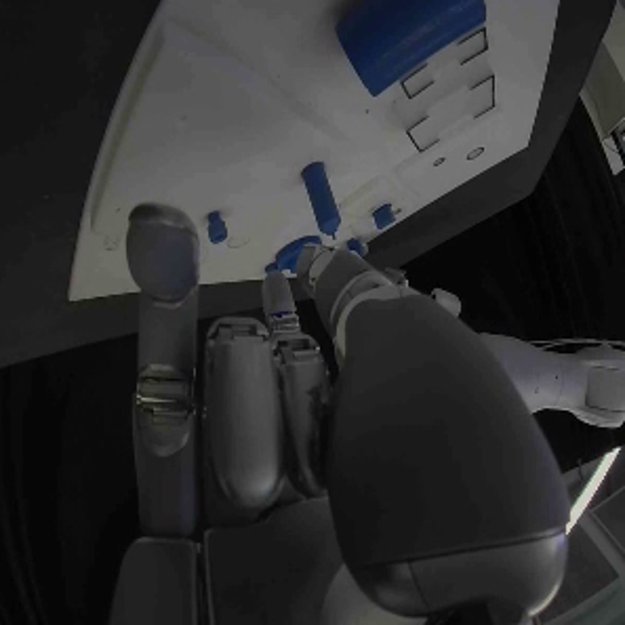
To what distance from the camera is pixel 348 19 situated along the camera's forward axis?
92 mm

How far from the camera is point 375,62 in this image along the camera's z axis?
3.73 inches

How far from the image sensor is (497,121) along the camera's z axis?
0.211m

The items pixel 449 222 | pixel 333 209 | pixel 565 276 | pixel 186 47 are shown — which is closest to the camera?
pixel 186 47

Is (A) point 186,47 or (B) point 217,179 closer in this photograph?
(A) point 186,47

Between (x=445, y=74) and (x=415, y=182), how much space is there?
0.157 metres

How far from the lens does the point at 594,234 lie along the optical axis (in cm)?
93.2

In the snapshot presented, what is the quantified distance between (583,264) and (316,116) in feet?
5.251

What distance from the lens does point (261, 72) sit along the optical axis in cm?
11.5

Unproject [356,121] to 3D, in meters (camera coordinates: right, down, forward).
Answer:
(0.027, -0.102, 0.172)

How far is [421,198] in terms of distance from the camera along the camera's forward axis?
1.119ft

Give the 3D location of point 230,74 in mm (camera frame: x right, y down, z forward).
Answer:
(-36, -78, 101)

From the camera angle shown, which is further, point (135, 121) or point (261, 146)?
point (261, 146)

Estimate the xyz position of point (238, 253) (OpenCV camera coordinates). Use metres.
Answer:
(-0.075, -0.048, 0.282)

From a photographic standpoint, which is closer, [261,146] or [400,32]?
[400,32]

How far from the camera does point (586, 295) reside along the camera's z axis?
1.028 meters

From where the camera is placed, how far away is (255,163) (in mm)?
157

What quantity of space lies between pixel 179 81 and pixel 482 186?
1.485 ft

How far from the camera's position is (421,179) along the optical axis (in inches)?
11.17

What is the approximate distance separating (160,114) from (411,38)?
102 mm

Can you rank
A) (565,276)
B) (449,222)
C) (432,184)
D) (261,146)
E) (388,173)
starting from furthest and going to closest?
(565,276) > (449,222) > (432,184) > (388,173) > (261,146)

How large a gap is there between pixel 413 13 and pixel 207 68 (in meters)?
0.080

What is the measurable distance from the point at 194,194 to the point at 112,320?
0.213 meters
